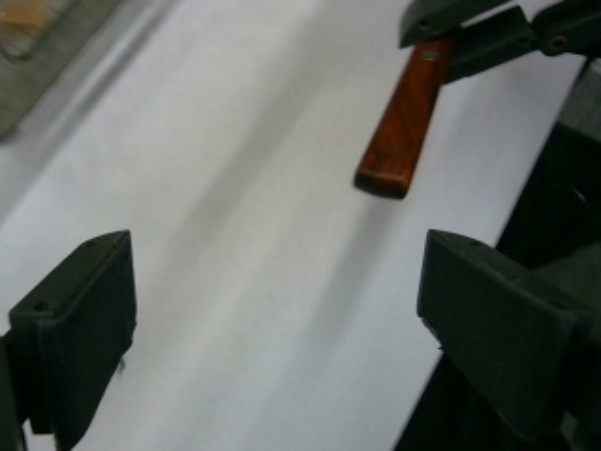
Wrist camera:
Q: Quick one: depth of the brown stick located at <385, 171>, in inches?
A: 4.7 in
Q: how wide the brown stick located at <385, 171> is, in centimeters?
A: 1.3 cm
